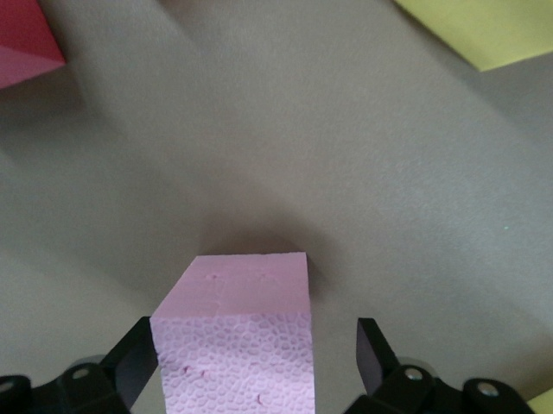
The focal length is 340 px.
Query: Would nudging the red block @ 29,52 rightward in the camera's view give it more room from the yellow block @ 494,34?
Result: no
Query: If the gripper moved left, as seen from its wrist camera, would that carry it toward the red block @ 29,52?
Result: yes
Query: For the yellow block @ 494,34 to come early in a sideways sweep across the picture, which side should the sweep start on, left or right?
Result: right
